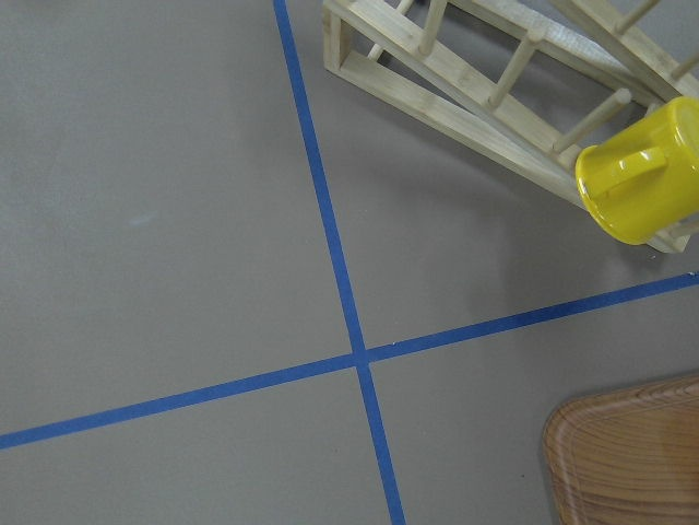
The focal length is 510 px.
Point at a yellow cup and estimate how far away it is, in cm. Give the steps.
Position in the image: (637, 179)
Edge pixels: (628, 128), (679, 220)
Apparent size = √((679 − 628)² + (220 − 128)²) = 105 px
Real size ≈ 6.5 cm
Distance = focal length × real size ÷ apparent size = 510 × 6.5 ÷ 105 = 31.6 cm
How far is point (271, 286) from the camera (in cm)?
39.0
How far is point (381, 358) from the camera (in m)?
0.384
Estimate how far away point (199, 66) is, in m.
0.412
